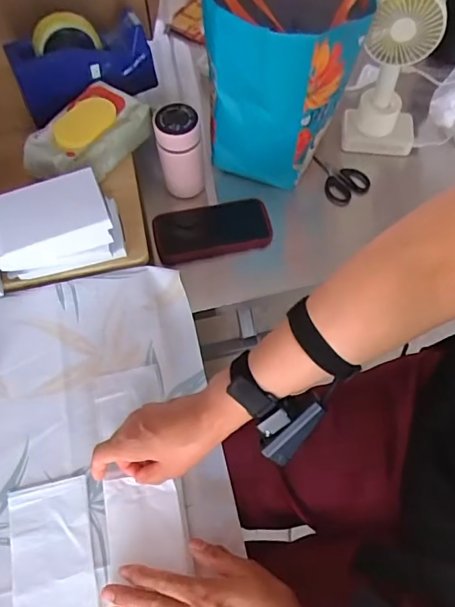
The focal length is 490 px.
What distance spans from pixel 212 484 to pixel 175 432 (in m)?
0.114

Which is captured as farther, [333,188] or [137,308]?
[333,188]

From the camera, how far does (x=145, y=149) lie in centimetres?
82.4

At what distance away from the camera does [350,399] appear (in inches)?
20.52

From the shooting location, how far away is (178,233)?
86.6 centimetres

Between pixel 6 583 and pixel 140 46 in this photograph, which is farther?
pixel 140 46

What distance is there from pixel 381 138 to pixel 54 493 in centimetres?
69.8

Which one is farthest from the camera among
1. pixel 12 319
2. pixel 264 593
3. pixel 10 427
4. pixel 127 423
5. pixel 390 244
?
pixel 12 319

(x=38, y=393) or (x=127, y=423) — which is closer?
(x=127, y=423)

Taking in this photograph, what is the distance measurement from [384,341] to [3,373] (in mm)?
451

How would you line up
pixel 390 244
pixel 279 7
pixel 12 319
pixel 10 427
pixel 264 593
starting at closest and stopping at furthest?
1. pixel 390 244
2. pixel 264 593
3. pixel 10 427
4. pixel 12 319
5. pixel 279 7

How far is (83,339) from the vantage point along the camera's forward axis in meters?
0.607

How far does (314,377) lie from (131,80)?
2.050ft

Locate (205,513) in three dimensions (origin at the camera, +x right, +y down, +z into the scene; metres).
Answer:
(-0.023, 0.223, 0.506)

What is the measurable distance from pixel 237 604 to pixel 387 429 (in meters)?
0.229

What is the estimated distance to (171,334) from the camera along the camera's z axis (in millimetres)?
614

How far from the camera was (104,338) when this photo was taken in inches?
23.97

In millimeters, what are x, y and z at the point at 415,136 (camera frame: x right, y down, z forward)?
(312, -277, 811)

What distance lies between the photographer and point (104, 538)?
0.495 metres

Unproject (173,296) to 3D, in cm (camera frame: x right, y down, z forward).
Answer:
(-7.0, -0.8, 63.1)

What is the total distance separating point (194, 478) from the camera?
0.519 meters

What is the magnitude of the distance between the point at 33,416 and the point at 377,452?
390 mm

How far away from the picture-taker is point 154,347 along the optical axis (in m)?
0.606
